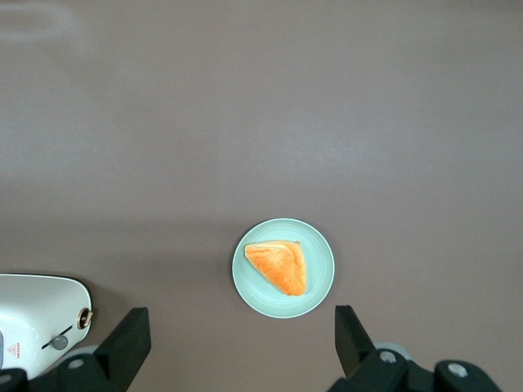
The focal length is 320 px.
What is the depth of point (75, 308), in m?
0.58
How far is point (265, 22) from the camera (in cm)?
61.3
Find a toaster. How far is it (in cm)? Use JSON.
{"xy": [46, 314], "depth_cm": 51.5}
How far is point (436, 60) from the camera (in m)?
0.62
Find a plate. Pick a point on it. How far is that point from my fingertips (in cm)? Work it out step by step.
Where the fingertips would meet: pixel (245, 304), depth ≈ 15.5 cm
Plate: pixel (255, 289), depth ≈ 62.8 cm
Ahead = object depth - fingertip depth = 62.8 - 15.5 = 47.3 cm
Right of the fingertips ≈ -1.0 cm
Down from the fingertips ≈ 13.2 cm
Total distance = sqrt(ahead^2 + right^2 + down^2) = sqrt(47.3^2 + (-1.0)^2 + 13.2^2) = 49.1 cm
